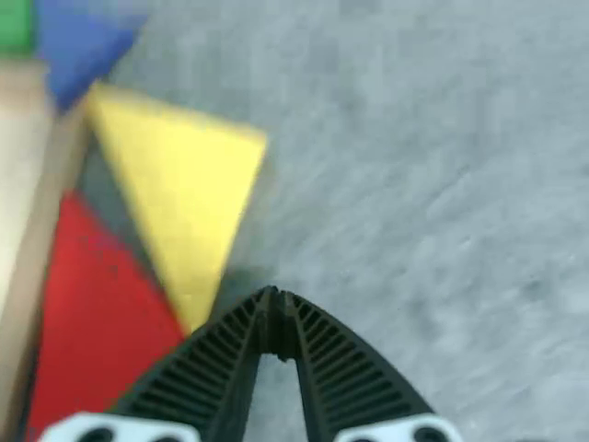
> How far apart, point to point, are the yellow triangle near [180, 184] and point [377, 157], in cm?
They're about 7.0 cm apart.
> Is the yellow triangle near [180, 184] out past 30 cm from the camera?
nope
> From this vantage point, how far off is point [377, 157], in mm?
149 mm or so.
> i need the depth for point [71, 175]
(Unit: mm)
Its depth is about 146 mm.
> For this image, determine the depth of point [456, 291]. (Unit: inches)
5.5 in or so.
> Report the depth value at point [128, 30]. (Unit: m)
That's 0.159 m.
